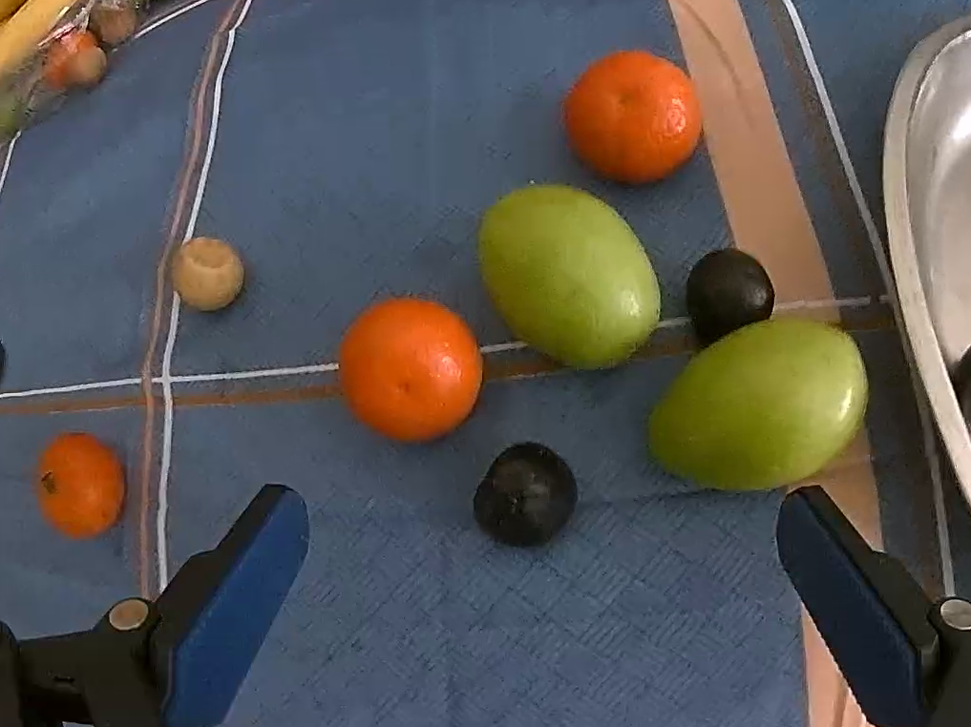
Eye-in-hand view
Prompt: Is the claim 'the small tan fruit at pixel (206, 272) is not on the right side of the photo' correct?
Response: yes

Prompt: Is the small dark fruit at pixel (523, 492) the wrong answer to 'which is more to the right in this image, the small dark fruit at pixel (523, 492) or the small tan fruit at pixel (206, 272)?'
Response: no

